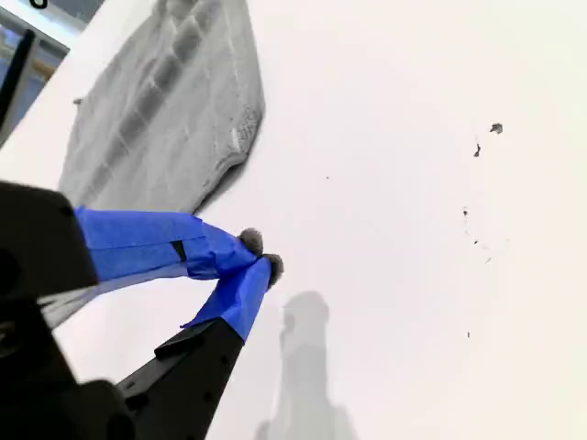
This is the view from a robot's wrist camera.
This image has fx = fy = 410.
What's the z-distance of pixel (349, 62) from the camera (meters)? 0.206 meters
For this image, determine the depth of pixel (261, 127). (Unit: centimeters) 24.0 centimeters
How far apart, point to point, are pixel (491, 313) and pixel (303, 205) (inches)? 3.7 inches
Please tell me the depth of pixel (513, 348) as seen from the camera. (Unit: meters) 0.117 meters
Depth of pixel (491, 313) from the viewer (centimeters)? 12.4 centimeters
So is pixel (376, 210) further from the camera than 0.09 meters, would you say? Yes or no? Yes
